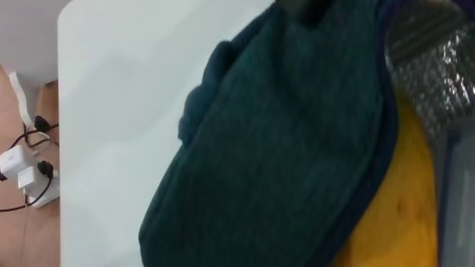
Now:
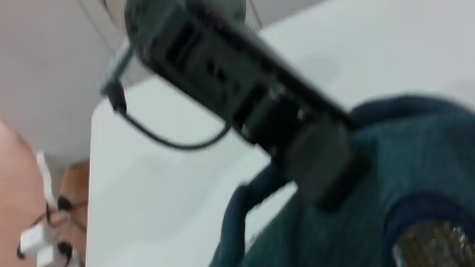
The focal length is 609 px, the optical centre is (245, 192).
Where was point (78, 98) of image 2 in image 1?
[47, 11]
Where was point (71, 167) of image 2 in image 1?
[45, 86]
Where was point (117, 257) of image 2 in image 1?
[91, 159]
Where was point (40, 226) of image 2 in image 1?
[19, 147]
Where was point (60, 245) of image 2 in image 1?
[40, 165]
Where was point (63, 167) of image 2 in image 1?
[37, 86]
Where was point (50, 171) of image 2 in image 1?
[25, 91]
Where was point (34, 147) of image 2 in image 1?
[6, 67]
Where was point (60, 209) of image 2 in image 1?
[37, 129]
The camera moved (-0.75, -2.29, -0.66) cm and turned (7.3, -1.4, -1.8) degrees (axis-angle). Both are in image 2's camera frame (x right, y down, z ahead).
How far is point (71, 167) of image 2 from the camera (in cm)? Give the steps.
Same point in image 1: (45, 86)
Lens distortion: small
Without the rotation = (45, 86) rotated by (-7.3, 1.4, 1.8) degrees = (66, 159)
Shift in y = 159 - 167 = -8 px, too small to triangulate
Depth: about 201.2 cm
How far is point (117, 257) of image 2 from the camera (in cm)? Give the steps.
Same point in image 1: (91, 159)
Lens distortion: small
Without the rotation = (91, 159) rotated by (-7.3, 1.4, 1.8) degrees = (107, 232)
Shift in y = 232 - 257 = -25 px
Pixels from centre = 232 - 192 = 40 px
Depth = (focal length * move down - pixels from centre * move ahead) / shift = (609 * (-2.29) - 40 * (-0.66)) / (-25) = (-1394.61 - (-26.4)) / (-25) = -1368.21 / (-25) = 54.7 cm
